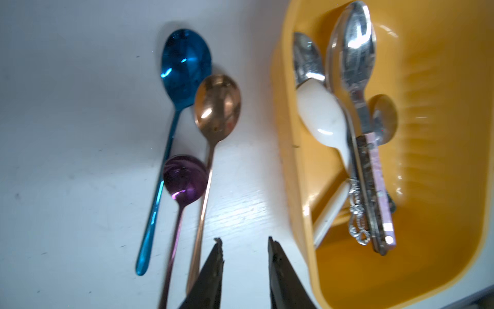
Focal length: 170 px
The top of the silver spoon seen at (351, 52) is 4 centimeters above the work surface.
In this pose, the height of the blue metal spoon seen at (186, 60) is 2 centimeters.
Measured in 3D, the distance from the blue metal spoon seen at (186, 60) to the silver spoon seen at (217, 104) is 4 centimeters.
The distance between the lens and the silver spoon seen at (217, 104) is 14 centimeters.
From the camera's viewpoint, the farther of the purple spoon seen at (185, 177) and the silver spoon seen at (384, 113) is the silver spoon.
